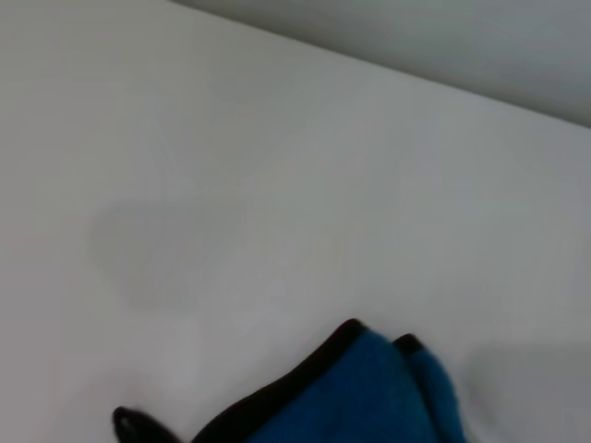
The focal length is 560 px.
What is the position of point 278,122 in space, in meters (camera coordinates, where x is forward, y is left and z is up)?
(0.307, 0.013, 0.055)

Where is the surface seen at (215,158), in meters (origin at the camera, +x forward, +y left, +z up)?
(0.290, 0.045, 0.033)

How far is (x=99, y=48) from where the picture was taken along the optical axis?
31.0 cm

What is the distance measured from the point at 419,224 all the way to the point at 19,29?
9.43 inches

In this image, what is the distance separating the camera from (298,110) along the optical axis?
314 mm

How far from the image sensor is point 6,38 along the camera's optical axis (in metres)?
0.301

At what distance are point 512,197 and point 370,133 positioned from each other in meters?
0.086

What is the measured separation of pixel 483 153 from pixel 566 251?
2.74 inches

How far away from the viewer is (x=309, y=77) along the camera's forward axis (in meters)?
0.325

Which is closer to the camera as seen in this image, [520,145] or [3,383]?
[3,383]

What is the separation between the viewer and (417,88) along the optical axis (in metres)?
0.339

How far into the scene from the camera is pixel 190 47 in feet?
1.046

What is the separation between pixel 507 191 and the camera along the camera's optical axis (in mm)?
313

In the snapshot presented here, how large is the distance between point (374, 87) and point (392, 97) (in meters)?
0.012

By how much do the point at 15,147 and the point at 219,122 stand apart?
0.329 ft

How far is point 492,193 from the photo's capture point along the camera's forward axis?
1.020 feet

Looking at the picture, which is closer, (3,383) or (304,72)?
(3,383)

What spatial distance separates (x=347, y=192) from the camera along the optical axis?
0.295 meters

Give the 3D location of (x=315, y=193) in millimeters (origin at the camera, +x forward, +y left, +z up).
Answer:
(291, -7, 15)

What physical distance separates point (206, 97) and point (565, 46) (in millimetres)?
211
